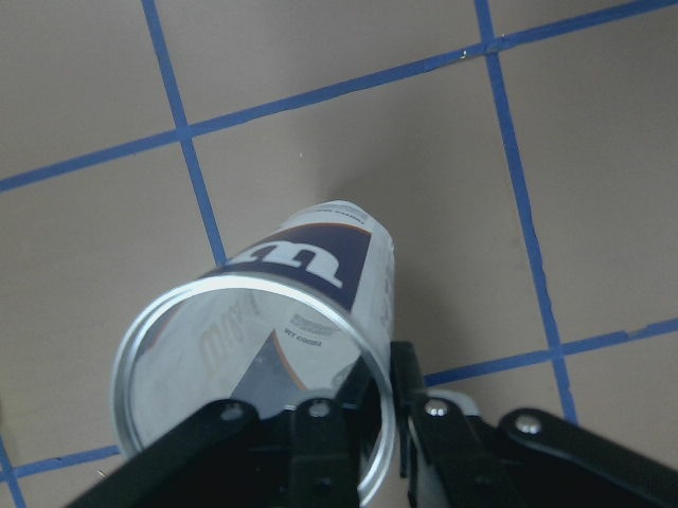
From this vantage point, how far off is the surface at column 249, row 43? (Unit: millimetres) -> 380 millimetres.
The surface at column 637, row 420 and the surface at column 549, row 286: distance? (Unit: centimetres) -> 13 centimetres.
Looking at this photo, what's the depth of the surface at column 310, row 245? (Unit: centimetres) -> 18 centimetres.
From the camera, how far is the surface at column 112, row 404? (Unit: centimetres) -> 16 centimetres.
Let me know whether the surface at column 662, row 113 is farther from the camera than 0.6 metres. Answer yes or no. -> No.
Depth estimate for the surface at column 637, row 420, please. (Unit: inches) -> 15 inches.
